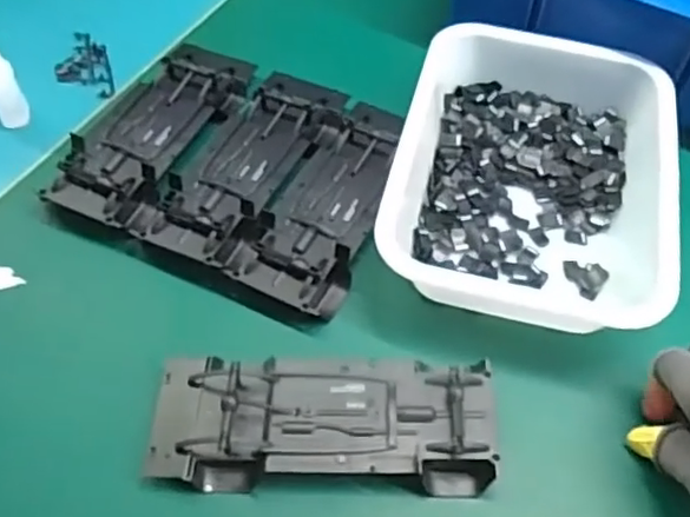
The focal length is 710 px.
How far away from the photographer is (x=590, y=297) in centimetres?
47.8

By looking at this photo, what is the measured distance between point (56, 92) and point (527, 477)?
1.557 feet

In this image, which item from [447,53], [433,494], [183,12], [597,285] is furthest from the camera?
[183,12]

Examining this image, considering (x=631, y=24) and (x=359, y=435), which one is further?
(x=631, y=24)

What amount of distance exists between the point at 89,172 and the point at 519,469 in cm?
34.5

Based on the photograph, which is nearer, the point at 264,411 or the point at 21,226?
the point at 264,411

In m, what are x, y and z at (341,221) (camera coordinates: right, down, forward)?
(-0.002, -0.025, 0.490)

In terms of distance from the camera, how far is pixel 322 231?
48.5cm

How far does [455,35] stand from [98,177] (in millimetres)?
284

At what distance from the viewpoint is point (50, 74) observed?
60.6cm

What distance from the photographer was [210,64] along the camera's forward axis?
588 millimetres

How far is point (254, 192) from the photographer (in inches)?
19.79

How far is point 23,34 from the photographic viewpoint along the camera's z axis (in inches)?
24.49

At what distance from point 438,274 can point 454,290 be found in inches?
0.57

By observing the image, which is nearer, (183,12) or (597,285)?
(597,285)

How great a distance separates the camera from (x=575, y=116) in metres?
0.558

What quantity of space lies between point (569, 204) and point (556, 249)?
40 mm

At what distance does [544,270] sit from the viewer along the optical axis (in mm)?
490

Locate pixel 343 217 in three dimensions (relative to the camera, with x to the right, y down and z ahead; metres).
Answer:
(0.000, -0.029, 0.492)

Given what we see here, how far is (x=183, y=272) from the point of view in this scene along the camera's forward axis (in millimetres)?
491

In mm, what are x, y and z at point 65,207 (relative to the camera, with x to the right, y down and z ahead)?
(-189, -35, 493)

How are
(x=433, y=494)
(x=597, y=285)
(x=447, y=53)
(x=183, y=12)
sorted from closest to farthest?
(x=433, y=494)
(x=597, y=285)
(x=447, y=53)
(x=183, y=12)

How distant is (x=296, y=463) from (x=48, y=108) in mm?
374
